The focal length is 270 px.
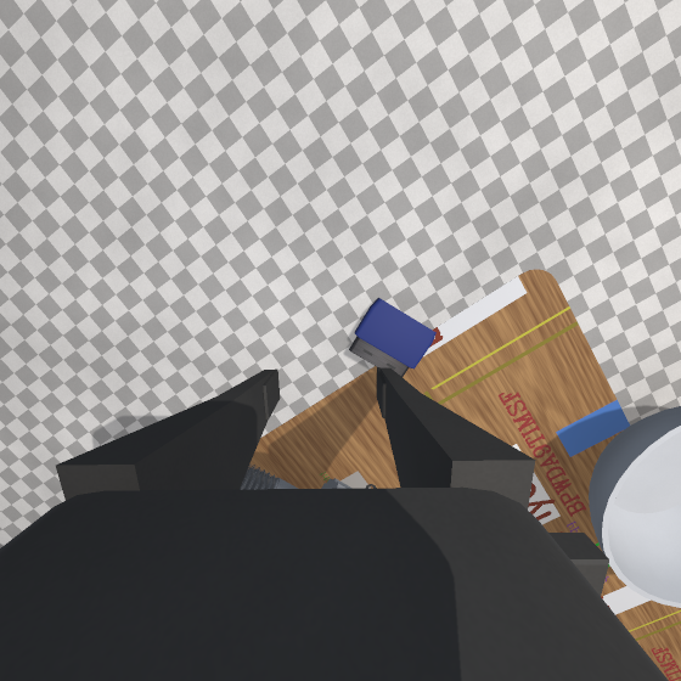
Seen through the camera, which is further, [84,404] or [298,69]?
[84,404]

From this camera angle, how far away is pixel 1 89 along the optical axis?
13.2 cm

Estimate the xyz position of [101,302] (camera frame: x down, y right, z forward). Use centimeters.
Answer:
(-2.2, -13.6, 15.4)

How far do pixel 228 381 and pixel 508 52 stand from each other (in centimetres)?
21.6

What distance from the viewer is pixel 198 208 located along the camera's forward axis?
0.142 metres

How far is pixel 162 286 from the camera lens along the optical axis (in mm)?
151

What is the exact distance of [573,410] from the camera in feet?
0.525

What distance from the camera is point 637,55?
12.3cm

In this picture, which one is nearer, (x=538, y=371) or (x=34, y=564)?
(x=34, y=564)

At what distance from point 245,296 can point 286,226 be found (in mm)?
44

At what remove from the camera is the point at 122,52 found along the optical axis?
0.128 meters

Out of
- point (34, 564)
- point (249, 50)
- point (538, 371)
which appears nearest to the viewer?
point (34, 564)

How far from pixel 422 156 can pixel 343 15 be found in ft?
0.228

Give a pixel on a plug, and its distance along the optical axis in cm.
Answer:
(390, 338), 14.5 cm

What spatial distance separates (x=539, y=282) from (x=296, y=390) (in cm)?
14.8

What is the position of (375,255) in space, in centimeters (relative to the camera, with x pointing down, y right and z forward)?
(-4.5, 1.9, 14.4)

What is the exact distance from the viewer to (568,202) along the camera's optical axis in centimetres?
13.6

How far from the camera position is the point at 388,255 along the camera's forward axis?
0.473 ft
